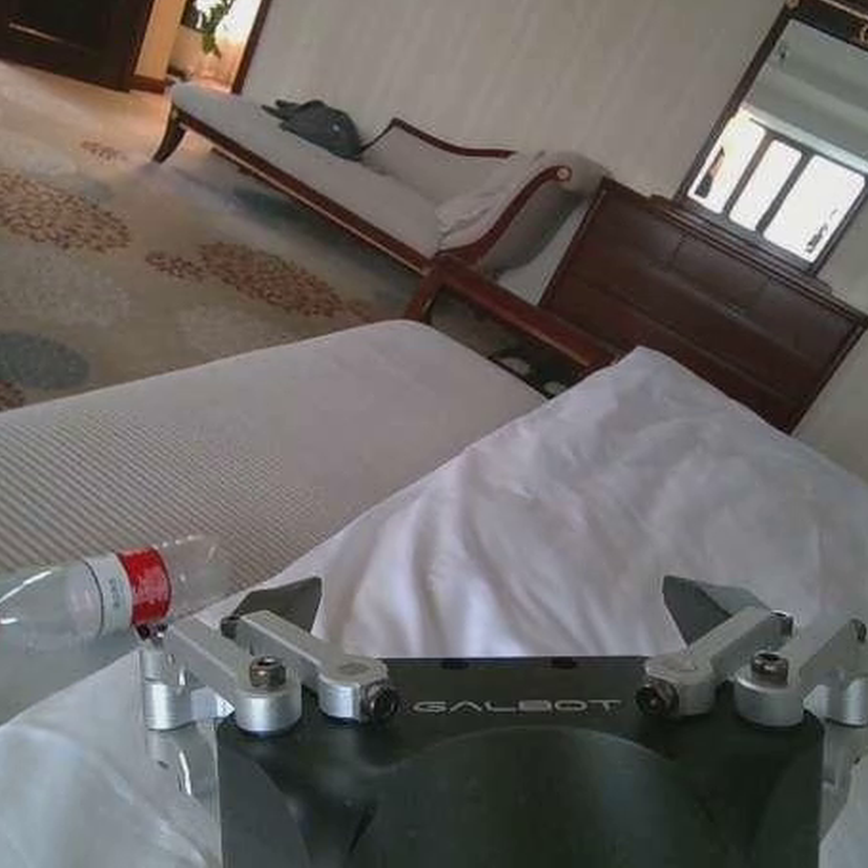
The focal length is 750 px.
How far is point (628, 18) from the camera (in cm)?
332.4
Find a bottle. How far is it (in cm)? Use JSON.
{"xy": [65, 605], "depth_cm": 56.9}
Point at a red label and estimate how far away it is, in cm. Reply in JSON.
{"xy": [142, 563], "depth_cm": 61.2}
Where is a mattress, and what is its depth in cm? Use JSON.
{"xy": [262, 449], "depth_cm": 97.3}
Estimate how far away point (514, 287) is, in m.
3.492
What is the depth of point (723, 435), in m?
1.329
